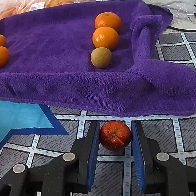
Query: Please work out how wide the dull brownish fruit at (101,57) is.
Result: 2.4 centimeters.
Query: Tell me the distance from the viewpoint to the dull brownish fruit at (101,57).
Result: 18.2 centimeters.
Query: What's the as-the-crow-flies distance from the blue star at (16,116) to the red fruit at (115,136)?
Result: 12.0 centimeters.
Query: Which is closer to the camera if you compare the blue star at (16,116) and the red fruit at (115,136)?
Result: The red fruit.
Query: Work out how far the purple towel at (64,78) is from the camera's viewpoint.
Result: 13.9 centimeters.
